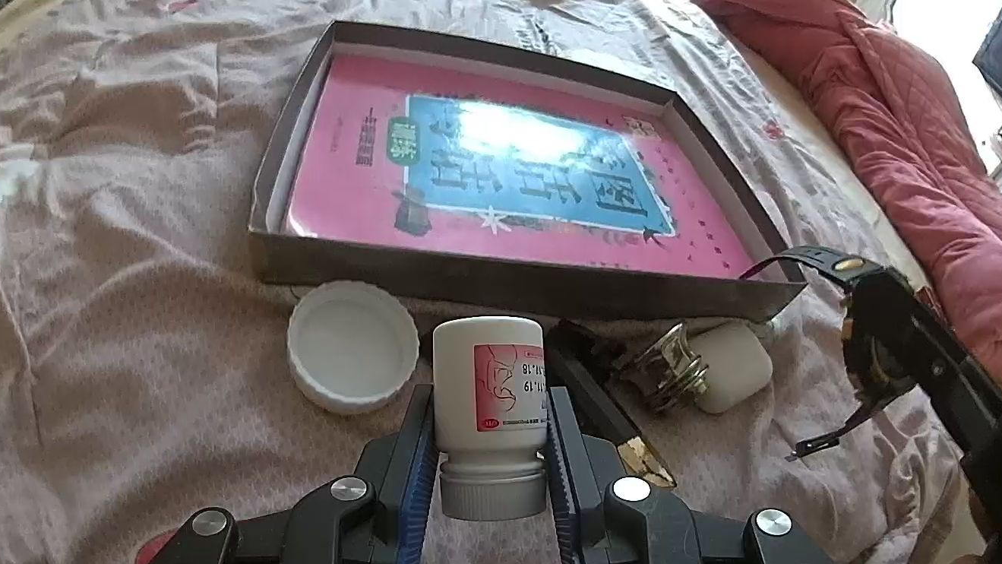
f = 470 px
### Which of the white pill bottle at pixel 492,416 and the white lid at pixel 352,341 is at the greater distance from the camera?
white lid

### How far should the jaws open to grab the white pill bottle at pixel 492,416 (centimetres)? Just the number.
2.6

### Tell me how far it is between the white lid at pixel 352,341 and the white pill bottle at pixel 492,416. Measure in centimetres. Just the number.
8.6

